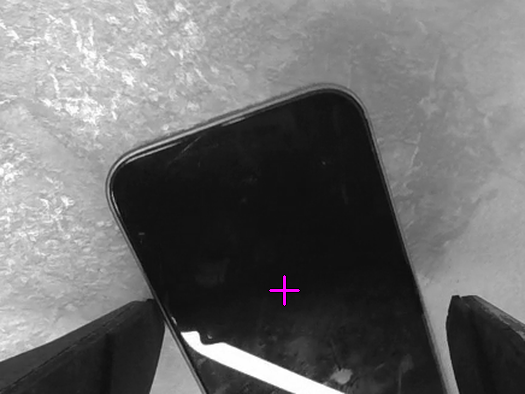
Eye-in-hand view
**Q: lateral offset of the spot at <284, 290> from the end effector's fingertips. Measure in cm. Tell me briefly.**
Roughly 0.5 cm left for the spot at <284, 290>.

